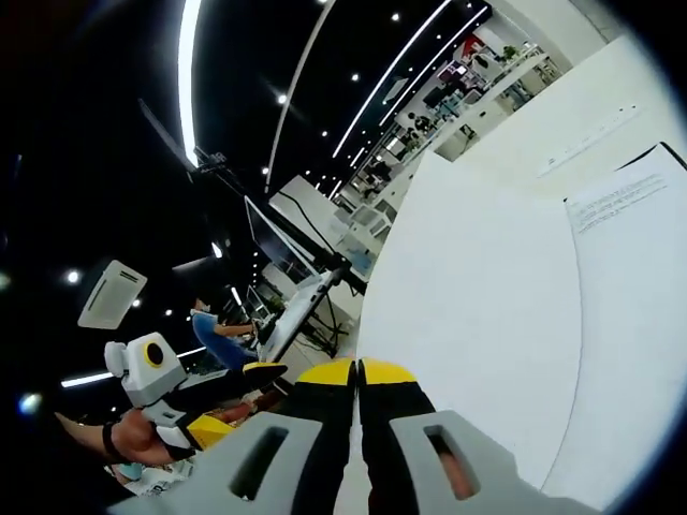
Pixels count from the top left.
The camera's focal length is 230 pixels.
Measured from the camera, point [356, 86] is 12.0 feet away.
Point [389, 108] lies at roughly 16.3 feet from the camera.
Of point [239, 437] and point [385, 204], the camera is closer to point [239, 437].
